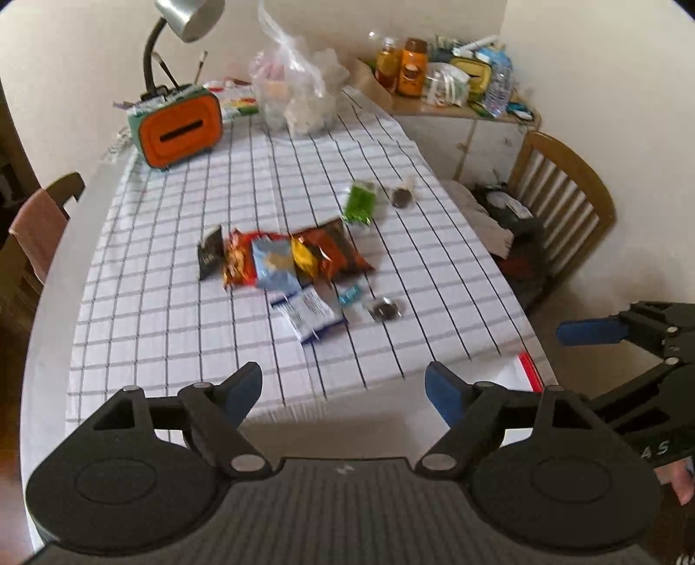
Between the orange case seen at (x=180, y=128) and the green packet seen at (x=359, y=203), the distance is 16in.
The depth of the wooden chair seen at (x=560, y=204) minus the depth of the plastic bag seen at (x=296, y=100) comes out to 12in.
Measured from the camera, the closer of the point at (x=350, y=221) and the white-blue packet seen at (x=311, y=313) is the white-blue packet seen at (x=311, y=313).
Of the green packet seen at (x=359, y=203) and the point at (x=417, y=20), the one with the larger depth is the point at (x=417, y=20).
Measured from the camera, the orange case seen at (x=180, y=128) sits behind the checked cloth seen at (x=174, y=304) by 6in.
Of the point at (x=170, y=275) and the point at (x=613, y=251), the lower depth value goes to the point at (x=170, y=275).
